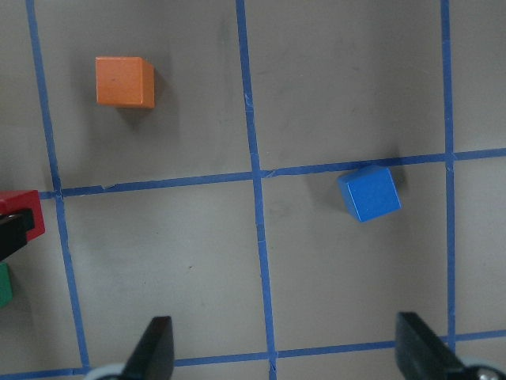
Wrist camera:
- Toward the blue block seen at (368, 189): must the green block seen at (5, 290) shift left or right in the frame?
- Right
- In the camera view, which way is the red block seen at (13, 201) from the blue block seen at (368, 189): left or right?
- Left
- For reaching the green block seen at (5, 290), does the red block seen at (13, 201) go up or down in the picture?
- Down
